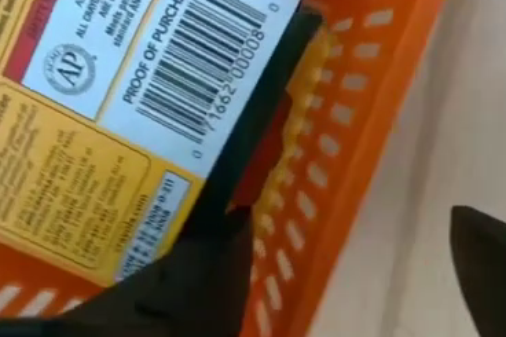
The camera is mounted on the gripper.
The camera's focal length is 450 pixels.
In the camera on the hand, the yellow-and-green crayon box at 72,70 is how much up or down from the gripper center line?
A) down: 4.0 cm B) up: 4.0 cm
Answer:
B) up: 4.0 cm
Is the yellow-and-green crayon box at 72,70 further left than the gripper is?
A) Yes B) No
Answer:
A) Yes
